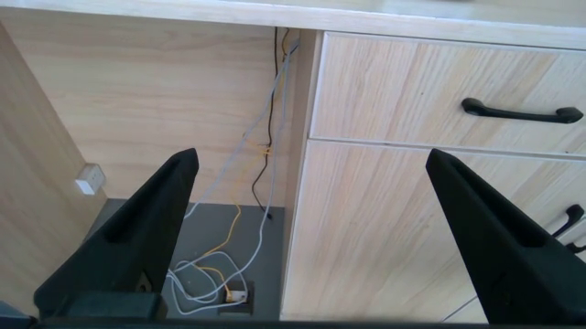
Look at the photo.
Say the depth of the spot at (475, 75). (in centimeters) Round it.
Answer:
About 31 cm.
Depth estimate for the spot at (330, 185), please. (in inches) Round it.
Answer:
About 17 in.
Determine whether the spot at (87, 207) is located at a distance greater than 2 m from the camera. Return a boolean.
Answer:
False
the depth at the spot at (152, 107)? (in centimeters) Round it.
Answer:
About 95 cm.
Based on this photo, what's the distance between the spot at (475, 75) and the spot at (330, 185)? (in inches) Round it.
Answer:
About 8 in.
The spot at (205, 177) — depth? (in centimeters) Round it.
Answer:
About 118 cm.
